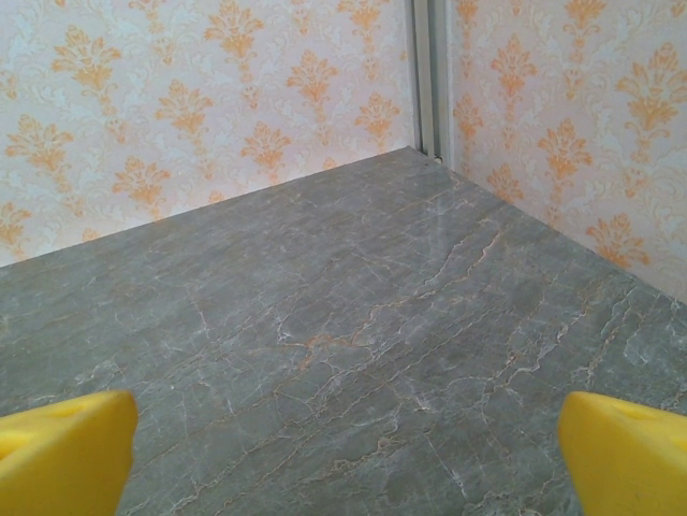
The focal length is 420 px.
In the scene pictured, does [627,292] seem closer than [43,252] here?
Yes

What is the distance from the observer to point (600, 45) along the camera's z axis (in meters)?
0.295

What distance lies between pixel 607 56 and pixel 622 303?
0.174 metres

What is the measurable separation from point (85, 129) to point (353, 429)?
39.8 centimetres

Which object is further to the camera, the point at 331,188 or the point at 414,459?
the point at 331,188

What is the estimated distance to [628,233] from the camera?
1.060 feet

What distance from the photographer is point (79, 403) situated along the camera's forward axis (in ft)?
0.270

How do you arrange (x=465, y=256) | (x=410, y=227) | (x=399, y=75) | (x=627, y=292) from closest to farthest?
(x=627, y=292) → (x=465, y=256) → (x=410, y=227) → (x=399, y=75)

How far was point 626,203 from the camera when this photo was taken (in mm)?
315

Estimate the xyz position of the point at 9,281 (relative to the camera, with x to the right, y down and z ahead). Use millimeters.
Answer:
(-320, 25, 392)

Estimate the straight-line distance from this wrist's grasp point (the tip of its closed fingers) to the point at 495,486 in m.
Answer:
0.122

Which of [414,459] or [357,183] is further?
[357,183]

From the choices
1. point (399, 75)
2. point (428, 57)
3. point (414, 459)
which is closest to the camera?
point (414, 459)

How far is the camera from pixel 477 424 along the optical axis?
0.664 feet

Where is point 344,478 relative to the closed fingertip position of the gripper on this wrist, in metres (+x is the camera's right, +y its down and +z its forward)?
(-0.002, 0.067, 0.097)

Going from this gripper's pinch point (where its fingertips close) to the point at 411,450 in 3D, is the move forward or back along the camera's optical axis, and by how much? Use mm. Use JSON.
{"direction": "forward", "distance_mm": 103}

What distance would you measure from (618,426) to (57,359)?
1.088 ft

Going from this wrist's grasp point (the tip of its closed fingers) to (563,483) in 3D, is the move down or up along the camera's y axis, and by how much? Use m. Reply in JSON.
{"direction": "down", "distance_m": 0.060}

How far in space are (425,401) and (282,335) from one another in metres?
0.103

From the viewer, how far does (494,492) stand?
0.575 feet

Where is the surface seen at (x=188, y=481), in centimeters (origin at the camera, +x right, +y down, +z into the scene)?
(-7.7, 10.9, 20.0)

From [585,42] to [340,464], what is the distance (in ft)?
1.080

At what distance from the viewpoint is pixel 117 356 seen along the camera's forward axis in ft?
0.925

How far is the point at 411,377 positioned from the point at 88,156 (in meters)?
0.398

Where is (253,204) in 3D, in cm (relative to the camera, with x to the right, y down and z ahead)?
(-10.0, -5.3, 44.8)

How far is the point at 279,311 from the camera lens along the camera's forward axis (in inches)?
11.61

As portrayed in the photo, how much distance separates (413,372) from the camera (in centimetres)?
23.3
